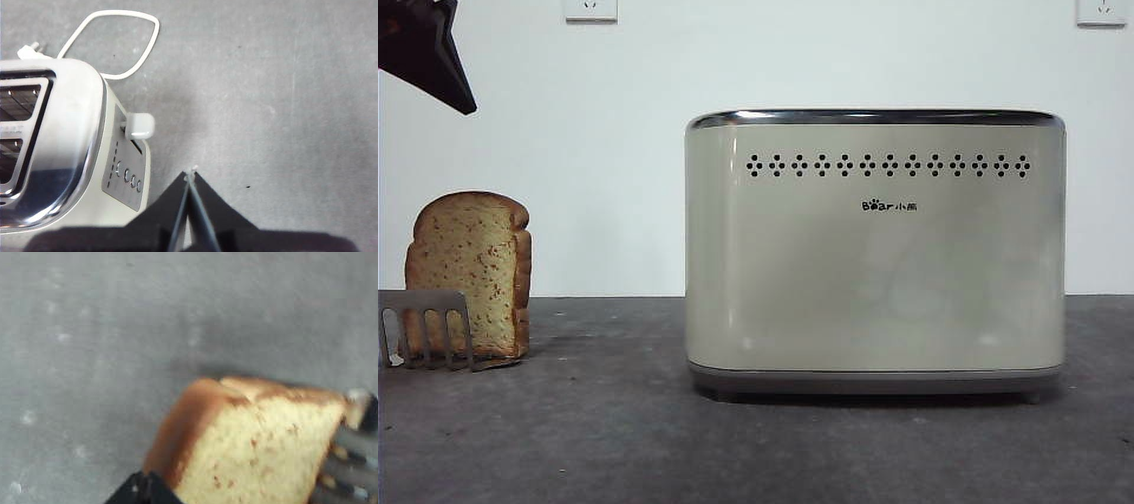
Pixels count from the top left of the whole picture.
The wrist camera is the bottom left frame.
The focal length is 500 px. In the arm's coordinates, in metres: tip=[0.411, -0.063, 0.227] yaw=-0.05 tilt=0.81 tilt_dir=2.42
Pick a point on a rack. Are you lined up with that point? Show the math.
Rack: at (345, 498)
Where the gripper would land, going straight down: (372, 462)
Error right in the picture ~ -0.016 m
Error up in the picture ~ -0.022 m
Picture right, in the arm's axes = (cos(yaw), sin(yaw)) = (cos(-0.05), sin(-0.05)) = (0.999, -0.050)
Picture up, in the arm's axes = (-sin(yaw), cos(yaw)) = (0.050, 0.999)
Move = error right * picture right + error up * picture up = -0.016 * (0.999, -0.050) + (-0.022) * (0.050, 0.999) = (-0.017, -0.021) m
New position = tip + move = (0.411, -0.063) + (-0.017, -0.021) = (0.394, -0.084) m
Length of the move = sqrt((-0.017)**2 + (-0.021)**2) = 0.027 m
Lined up (within 0.02 m)? 0.027 >= 0.02, so no
